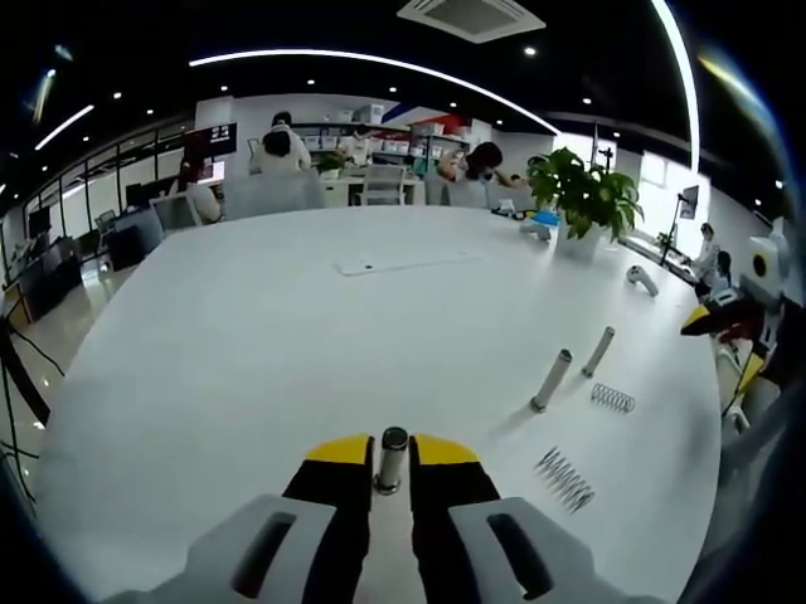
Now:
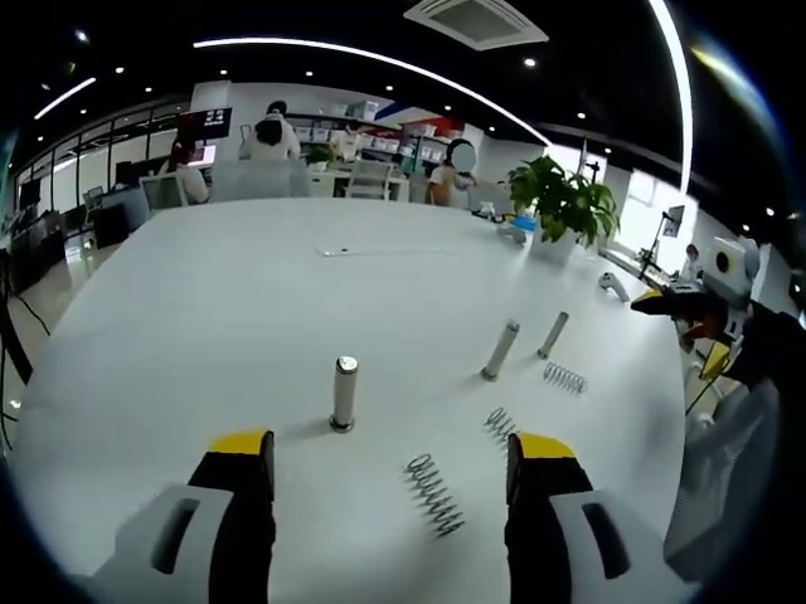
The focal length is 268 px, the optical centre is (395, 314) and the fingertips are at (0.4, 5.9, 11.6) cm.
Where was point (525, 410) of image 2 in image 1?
[575, 444]
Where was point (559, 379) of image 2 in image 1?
[607, 400]
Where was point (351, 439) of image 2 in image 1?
[399, 500]
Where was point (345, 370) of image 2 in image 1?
[390, 444]
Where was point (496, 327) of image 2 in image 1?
[537, 345]
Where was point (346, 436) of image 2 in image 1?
[392, 496]
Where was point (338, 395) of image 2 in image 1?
[384, 464]
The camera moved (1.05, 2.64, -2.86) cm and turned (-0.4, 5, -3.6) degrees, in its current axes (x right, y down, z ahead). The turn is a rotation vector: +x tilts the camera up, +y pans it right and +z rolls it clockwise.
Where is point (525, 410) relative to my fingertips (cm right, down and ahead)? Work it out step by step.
Match in image 1: (575, 444)
Lens distortion: too large to triangulate
Depth by eye: about 20.1 cm
Right of the camera: about 11.3 cm
Down from the camera: about 8.4 cm
From the fingertips = (right, down, depth) - fingertips = (11.3, 8.4, 20.1) - (0.4, 5.9, 11.6) = (10.9, 2.5, 8.5) cm
Between the fingers? no
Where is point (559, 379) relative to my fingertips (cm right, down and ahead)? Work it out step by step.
Match in image 1: (607, 400)
Lens distortion: too large to triangulate
Depth by eye: about 24.3 cm
Right of the camera: about 17.7 cm
Down from the camera: about 7.0 cm
From the fingertips = (right, down, depth) - fingertips = (17.7, 7.0, 24.3) - (0.4, 5.9, 11.6) = (17.3, 1.1, 12.7) cm
Between the fingers? no
